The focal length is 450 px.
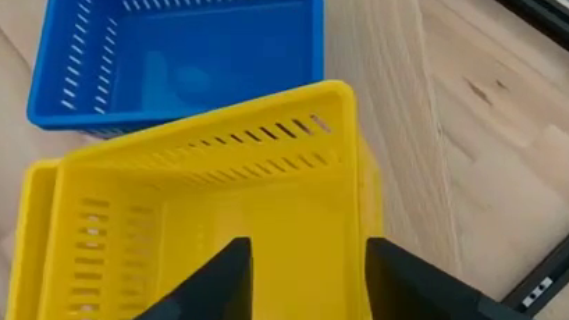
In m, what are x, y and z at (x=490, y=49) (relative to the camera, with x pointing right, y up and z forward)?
(0.190, 0.102, 0.426)

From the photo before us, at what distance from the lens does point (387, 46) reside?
0.917ft

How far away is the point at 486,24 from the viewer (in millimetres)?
435

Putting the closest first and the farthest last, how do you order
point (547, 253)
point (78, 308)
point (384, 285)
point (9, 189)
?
point (384, 285) < point (78, 308) < point (547, 253) < point (9, 189)

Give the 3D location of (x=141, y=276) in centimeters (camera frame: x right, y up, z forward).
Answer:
(-7.2, -5.8, 22.1)

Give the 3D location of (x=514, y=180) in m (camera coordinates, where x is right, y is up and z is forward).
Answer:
(0.194, -0.017, 0.387)

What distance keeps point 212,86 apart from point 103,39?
7.6 cm

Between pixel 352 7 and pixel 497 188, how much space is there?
206 millimetres

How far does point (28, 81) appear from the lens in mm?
496

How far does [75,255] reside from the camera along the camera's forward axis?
0.196m

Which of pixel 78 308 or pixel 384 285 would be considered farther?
pixel 78 308

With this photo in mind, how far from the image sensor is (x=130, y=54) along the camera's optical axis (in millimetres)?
296

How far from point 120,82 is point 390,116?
171 millimetres

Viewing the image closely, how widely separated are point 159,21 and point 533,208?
327mm

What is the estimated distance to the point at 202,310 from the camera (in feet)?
0.219

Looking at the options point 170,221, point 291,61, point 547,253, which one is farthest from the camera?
point 547,253

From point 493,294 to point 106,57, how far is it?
1.106ft

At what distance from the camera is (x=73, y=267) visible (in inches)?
7.66

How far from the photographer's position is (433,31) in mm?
441

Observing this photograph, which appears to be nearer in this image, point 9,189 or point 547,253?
point 547,253

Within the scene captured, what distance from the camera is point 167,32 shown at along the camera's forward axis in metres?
0.296

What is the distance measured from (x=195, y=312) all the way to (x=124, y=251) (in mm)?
165

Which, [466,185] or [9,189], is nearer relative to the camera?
[466,185]
